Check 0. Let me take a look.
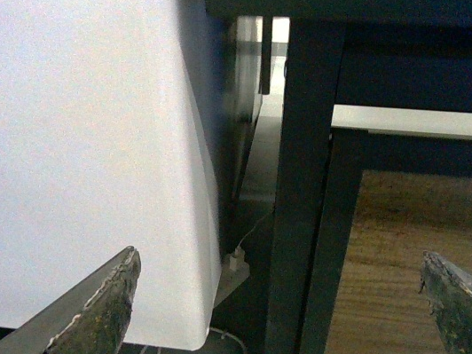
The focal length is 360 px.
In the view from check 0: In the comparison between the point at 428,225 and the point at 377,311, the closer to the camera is the point at 428,225.
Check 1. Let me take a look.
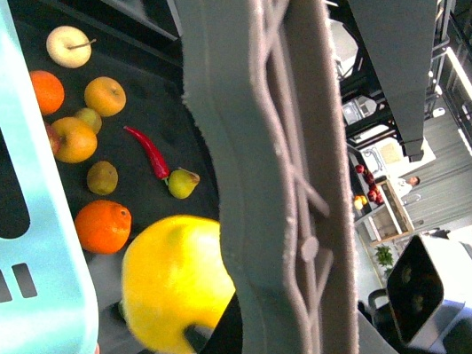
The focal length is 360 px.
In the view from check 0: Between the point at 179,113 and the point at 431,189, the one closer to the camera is the point at 179,113.
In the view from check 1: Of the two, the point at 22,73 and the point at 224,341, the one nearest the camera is the point at 224,341.
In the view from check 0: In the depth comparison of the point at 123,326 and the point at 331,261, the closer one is the point at 123,326.
